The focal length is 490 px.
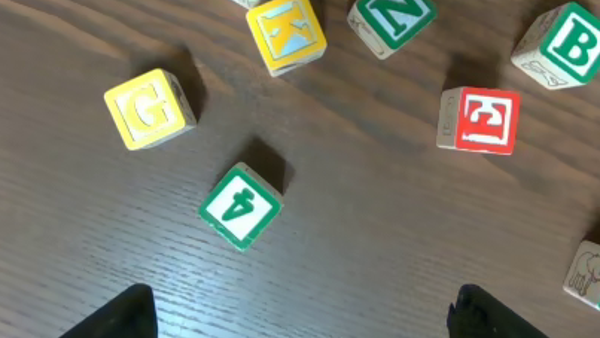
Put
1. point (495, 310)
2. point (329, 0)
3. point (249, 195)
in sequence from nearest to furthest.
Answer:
point (495, 310) < point (249, 195) < point (329, 0)

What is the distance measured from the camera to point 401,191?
0.858 feet

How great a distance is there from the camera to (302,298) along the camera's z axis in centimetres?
26.5

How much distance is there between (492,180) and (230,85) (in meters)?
0.150

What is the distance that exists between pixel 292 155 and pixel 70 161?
0.117 m

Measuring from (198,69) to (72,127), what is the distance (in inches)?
2.89

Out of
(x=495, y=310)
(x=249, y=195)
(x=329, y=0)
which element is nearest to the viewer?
(x=495, y=310)

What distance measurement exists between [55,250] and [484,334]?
242mm

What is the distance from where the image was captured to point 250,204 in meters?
0.229

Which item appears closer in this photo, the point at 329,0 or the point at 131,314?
the point at 131,314

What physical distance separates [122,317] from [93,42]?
207 millimetres

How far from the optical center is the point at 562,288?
0.268 m

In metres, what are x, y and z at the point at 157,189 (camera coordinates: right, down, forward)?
(-0.076, 0.011, 0.258)

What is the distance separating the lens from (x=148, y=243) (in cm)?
26.0

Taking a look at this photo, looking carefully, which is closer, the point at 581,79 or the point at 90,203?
the point at 581,79

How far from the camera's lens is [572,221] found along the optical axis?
26.5 cm

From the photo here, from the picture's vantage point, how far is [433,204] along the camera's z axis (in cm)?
26.3

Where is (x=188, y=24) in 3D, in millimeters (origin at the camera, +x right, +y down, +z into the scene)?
(-59, -76, 251)

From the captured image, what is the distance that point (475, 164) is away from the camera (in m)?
0.261

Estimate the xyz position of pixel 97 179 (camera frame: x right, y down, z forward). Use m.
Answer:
(-0.107, 0.005, 0.256)

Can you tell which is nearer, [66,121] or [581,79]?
[581,79]

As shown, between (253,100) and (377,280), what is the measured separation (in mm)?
117

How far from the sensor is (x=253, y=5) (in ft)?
0.760
